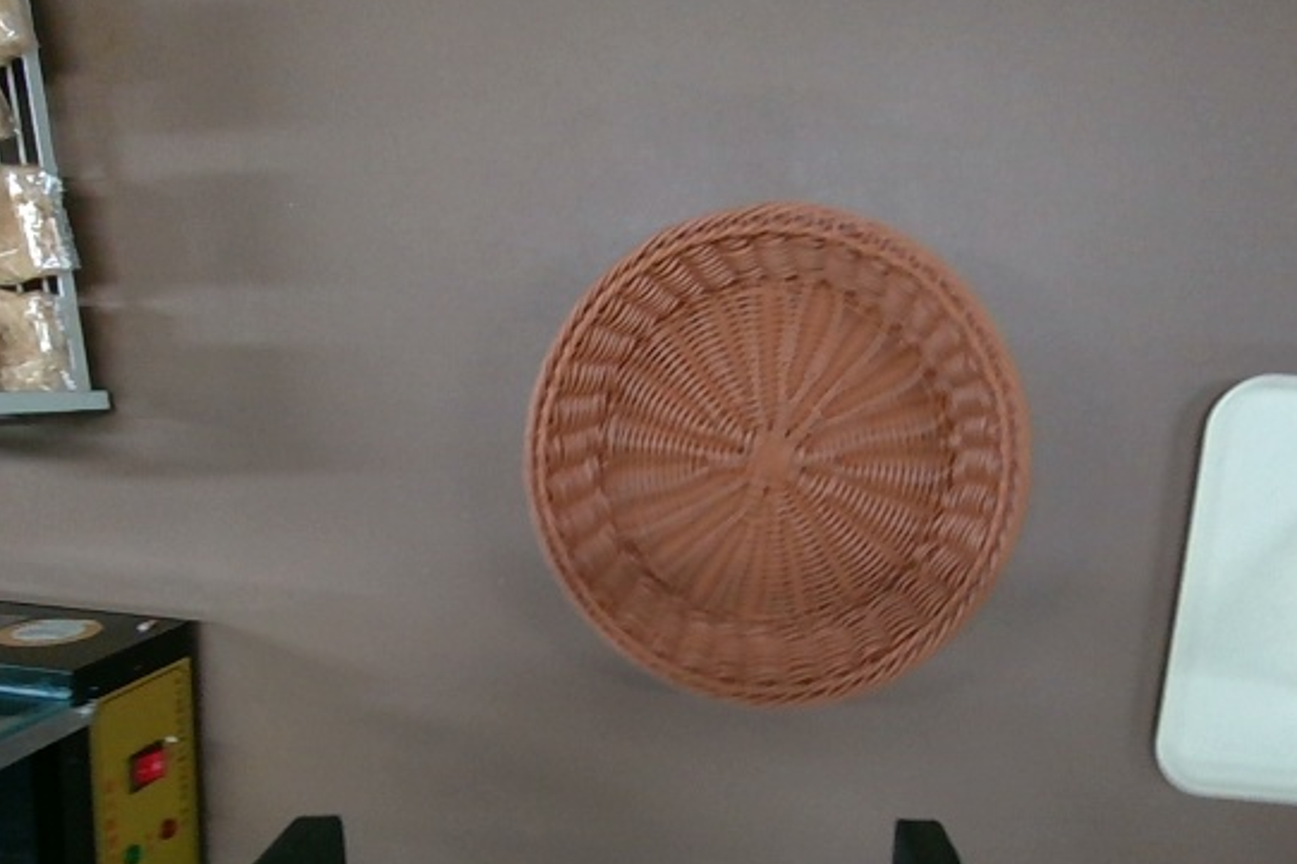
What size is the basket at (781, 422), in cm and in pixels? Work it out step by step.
Real size ≈ 29.0 cm
Edge pixels: (666, 678), (890, 231)
Size in the image = sqrt((890 - 666)^2 + (678 - 231)^2) = 500 px
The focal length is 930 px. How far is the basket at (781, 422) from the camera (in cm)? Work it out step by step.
Depth = focal length * real size / size in the image = 930 * 29.0 / 500 = 53.9 cm
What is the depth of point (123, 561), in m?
0.659
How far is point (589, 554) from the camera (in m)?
0.580
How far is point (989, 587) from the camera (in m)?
0.535
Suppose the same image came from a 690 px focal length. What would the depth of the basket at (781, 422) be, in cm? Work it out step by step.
Depth = focal length * real size / size in the image = 690 * 29.0 / 500 = 40.0 cm
